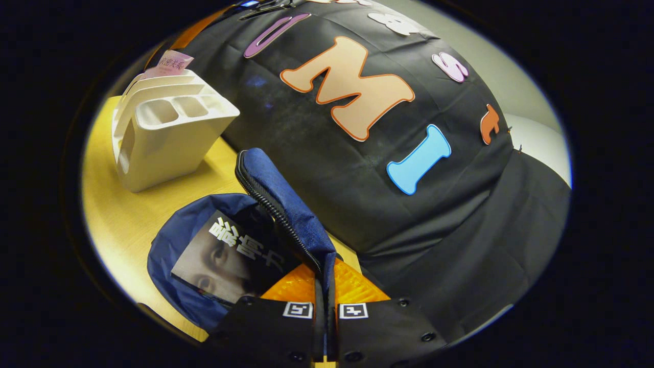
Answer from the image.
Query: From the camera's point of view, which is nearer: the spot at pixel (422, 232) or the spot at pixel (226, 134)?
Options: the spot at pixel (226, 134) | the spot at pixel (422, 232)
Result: the spot at pixel (226, 134)
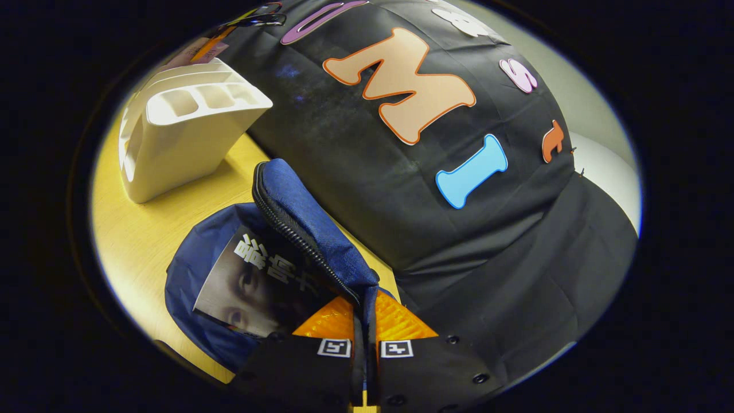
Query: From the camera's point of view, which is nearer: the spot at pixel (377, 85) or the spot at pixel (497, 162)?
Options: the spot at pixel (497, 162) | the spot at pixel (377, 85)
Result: the spot at pixel (377, 85)
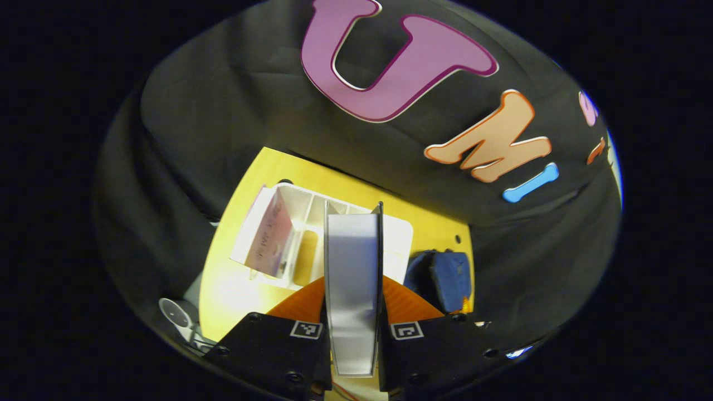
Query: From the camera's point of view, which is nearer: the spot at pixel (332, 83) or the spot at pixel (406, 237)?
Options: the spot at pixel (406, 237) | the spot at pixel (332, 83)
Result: the spot at pixel (332, 83)
